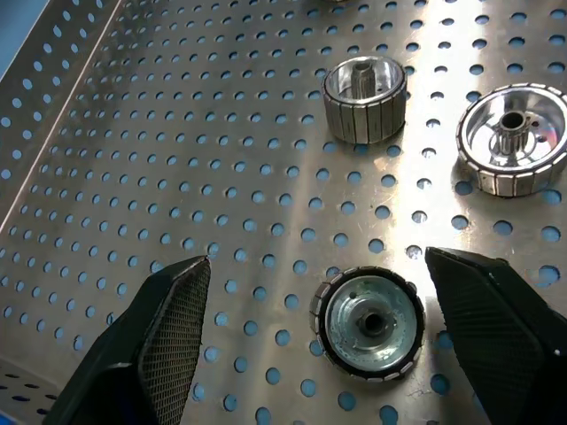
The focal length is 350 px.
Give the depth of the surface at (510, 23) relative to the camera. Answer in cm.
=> approx. 17.2 cm
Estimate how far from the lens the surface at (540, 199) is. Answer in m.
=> approx. 0.138 m
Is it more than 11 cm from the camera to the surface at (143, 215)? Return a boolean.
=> true
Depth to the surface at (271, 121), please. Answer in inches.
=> approx. 7.9 in
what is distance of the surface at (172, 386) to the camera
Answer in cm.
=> approx. 7.2 cm
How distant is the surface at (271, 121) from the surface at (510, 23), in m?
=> approx. 0.130 m
